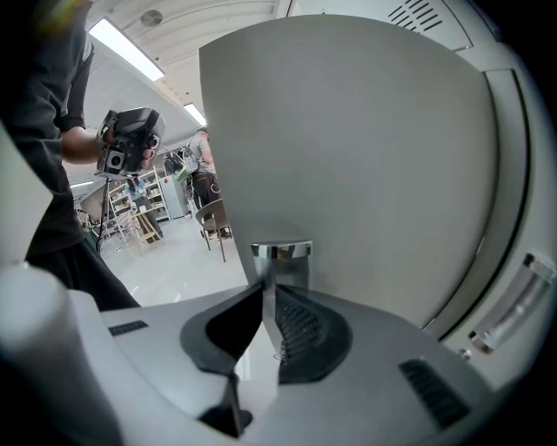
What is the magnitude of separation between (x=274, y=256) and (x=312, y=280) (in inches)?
1.63

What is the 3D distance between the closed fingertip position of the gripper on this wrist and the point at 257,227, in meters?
0.049

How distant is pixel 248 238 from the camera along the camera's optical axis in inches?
4.14

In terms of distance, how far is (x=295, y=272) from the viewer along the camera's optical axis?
0.101 metres

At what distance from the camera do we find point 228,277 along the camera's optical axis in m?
1.240

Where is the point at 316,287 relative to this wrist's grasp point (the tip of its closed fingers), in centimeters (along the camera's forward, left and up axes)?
(-0.2, -4.5, -0.5)

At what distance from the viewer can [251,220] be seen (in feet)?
0.340

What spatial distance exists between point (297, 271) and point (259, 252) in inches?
1.34

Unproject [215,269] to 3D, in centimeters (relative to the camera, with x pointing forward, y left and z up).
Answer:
(137.2, 64.3, -53.9)

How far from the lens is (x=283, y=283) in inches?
4.01

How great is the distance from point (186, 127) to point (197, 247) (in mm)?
3825

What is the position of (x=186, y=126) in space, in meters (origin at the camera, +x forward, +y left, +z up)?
(3.056, 2.602, 2.894)

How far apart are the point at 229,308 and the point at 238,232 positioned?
5.8 centimetres

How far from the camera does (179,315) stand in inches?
2.01

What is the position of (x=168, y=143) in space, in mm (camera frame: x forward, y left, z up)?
(3535, 3698, 2801)

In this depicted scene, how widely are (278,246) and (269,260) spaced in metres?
0.014

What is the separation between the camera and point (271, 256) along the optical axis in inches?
3.80

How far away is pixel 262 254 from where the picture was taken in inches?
3.87

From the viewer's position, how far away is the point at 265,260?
10.0 cm

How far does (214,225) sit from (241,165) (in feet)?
5.161
